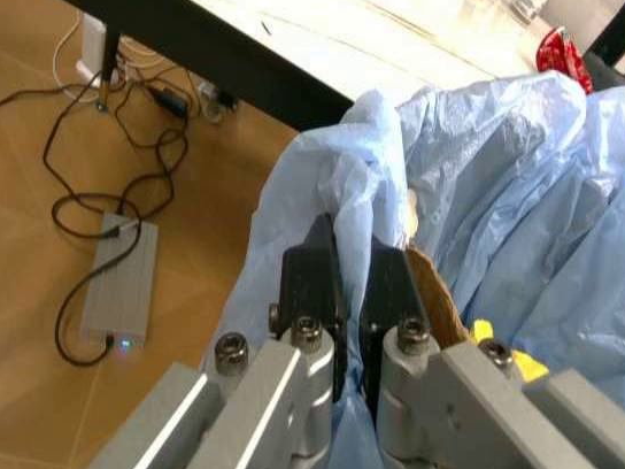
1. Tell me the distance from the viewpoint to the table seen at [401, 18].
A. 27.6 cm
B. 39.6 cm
B
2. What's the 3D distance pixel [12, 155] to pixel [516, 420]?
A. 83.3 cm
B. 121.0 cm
B
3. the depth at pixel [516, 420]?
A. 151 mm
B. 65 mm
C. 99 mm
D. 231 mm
B
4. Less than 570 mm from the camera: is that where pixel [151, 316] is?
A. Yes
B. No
B
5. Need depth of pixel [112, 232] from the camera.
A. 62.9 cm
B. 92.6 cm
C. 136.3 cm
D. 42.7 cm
B
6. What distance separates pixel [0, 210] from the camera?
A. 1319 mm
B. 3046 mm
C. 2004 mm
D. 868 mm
D
